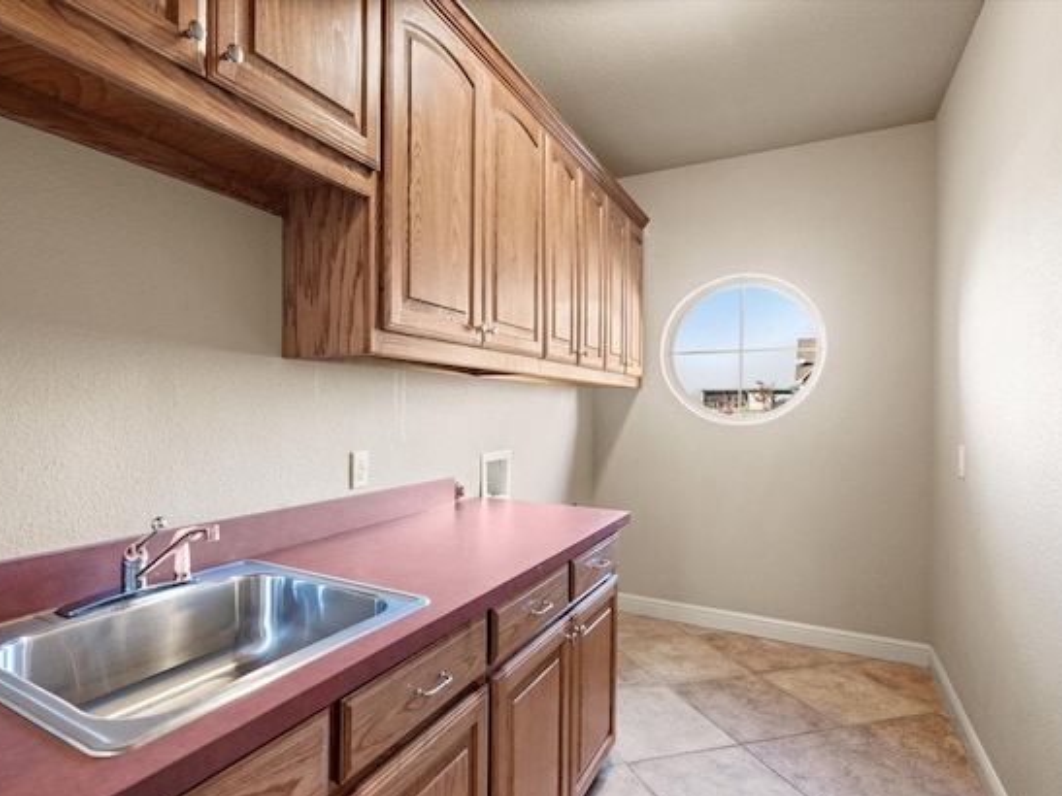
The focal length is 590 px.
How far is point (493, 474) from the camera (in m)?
2.621
